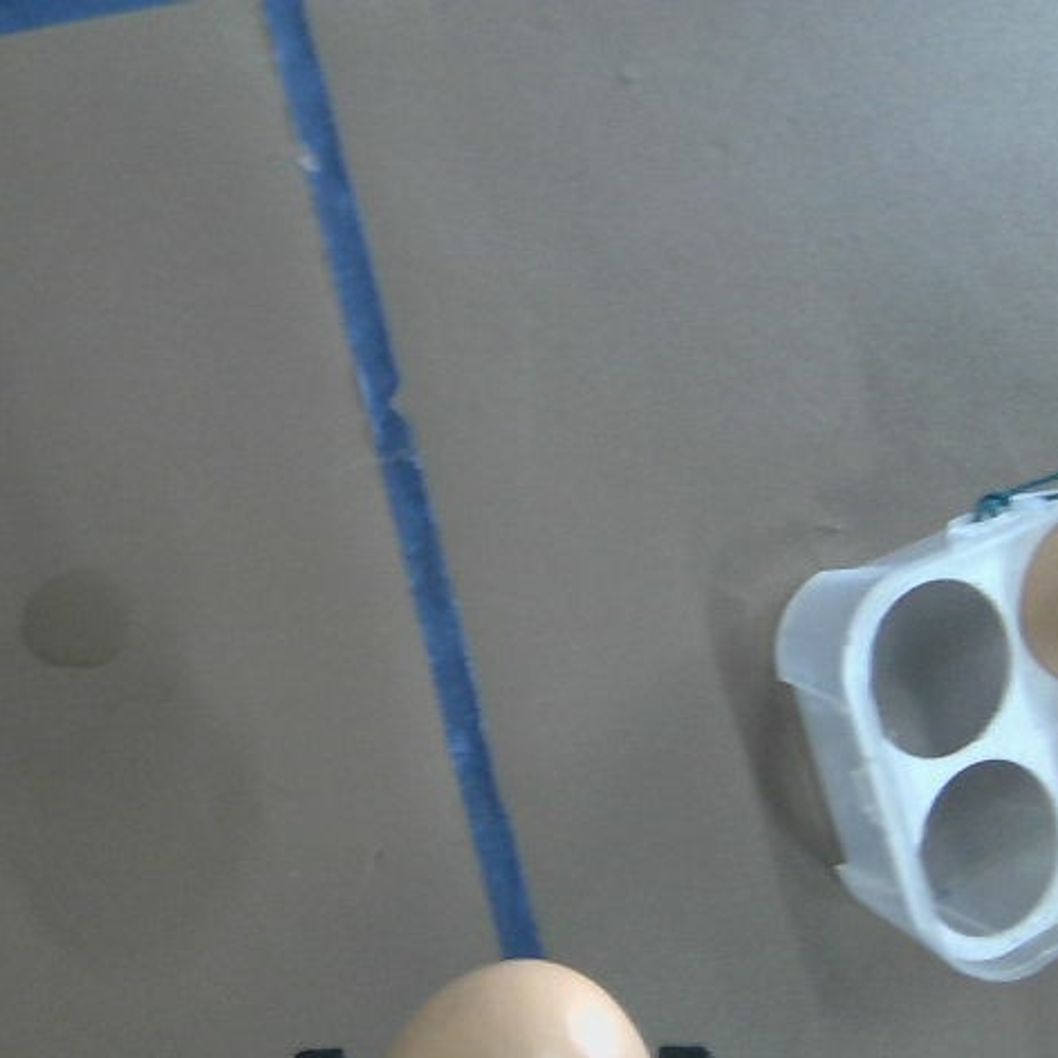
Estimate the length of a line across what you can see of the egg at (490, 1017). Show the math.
True size ≈ 3.5 cm
Edges: (411, 1017), (628, 1017)
Size in pixels = 628 - 411 = 217 px
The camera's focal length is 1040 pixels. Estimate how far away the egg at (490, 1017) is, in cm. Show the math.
Distance from the camera = focal length × true size / size in pixels = 1040 × 3.5 / 217 = 16.8 cm
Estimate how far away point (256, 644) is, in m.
0.24
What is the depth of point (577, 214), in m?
0.27
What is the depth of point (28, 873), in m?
0.23
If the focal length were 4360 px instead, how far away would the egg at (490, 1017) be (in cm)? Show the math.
Distance from the camera = focal length × true size / size in pixels = 4360 × 3.5 / 217 = 70.3 cm
